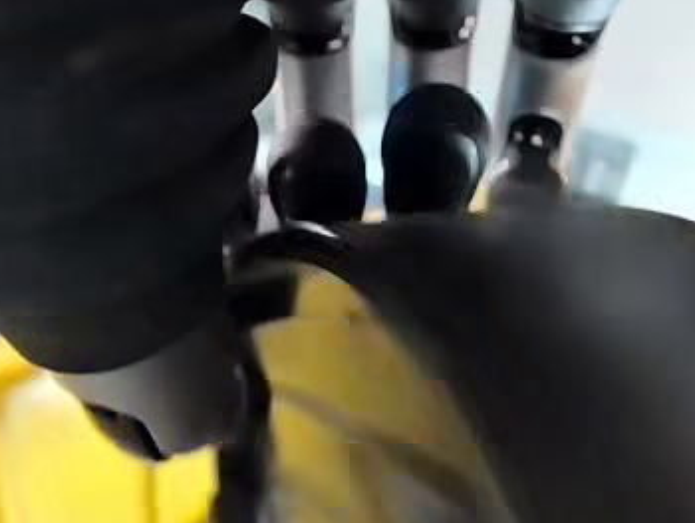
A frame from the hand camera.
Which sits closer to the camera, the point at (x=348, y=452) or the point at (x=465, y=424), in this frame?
The point at (x=465, y=424) is closest.

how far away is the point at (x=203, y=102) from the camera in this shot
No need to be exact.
Approximately 61 millimeters.

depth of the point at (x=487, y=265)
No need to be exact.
Its depth is about 72 millimeters.

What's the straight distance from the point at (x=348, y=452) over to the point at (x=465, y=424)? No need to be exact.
My estimate is 45 millimeters.

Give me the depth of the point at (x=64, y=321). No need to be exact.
69 millimeters, roughly.

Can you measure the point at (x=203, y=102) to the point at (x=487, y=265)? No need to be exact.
My estimate is 37 millimeters.

